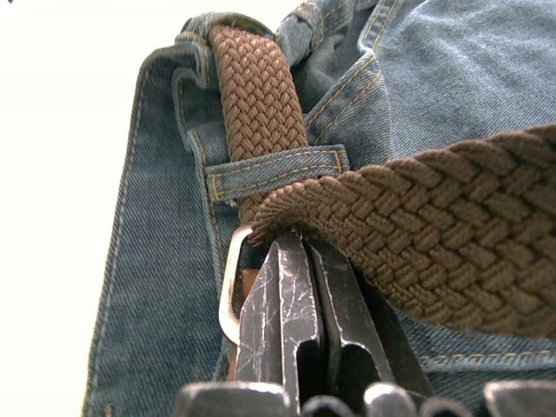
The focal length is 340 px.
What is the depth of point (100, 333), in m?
0.107
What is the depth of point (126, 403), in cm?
9.7
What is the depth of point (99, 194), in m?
0.142
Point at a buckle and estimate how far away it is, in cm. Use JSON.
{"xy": [231, 287], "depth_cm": 10.1}
